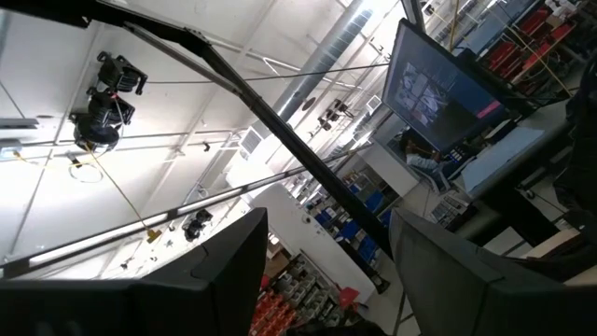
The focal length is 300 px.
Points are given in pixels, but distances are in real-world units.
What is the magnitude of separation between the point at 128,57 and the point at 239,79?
2.085 meters

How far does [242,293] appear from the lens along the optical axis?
75 mm

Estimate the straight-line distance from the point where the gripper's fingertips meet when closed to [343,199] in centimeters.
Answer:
64.7

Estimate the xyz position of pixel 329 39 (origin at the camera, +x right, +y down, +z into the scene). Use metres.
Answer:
(0.334, -1.571, 3.595)

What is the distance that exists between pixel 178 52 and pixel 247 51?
2674mm

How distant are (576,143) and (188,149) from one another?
151.03 inches

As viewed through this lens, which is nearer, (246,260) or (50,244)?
(246,260)

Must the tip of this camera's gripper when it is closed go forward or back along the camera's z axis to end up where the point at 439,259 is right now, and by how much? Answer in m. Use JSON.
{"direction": "back", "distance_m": 0.036}

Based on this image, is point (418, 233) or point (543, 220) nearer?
point (418, 233)

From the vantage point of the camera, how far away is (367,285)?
519.2cm

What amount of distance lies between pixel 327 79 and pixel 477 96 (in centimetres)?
407.3

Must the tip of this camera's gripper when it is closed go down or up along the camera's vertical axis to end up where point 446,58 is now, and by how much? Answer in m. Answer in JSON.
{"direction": "up", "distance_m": 0.351}

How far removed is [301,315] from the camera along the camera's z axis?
485.0 centimetres

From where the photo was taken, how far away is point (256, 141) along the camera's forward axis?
4.532 metres

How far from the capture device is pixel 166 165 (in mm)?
3656

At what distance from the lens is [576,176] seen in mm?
513

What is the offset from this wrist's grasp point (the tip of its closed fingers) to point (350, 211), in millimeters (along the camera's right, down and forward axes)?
(109, 83, 638)

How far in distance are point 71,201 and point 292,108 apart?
2.670m

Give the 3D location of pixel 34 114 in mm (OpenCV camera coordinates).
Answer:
(-1896, -398, 2102)

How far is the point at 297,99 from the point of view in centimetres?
401.5

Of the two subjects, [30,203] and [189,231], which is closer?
[30,203]

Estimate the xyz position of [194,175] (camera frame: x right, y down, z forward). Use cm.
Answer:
(-153.7, 6.3, 429.1)

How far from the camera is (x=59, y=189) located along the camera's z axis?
2.677 m

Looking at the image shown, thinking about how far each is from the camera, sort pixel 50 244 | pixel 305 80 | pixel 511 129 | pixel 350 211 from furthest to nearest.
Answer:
pixel 305 80 > pixel 50 244 > pixel 511 129 > pixel 350 211

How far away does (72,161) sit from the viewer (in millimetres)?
2574

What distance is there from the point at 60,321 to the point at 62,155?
314.7cm

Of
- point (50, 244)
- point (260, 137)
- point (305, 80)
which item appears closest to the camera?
point (50, 244)
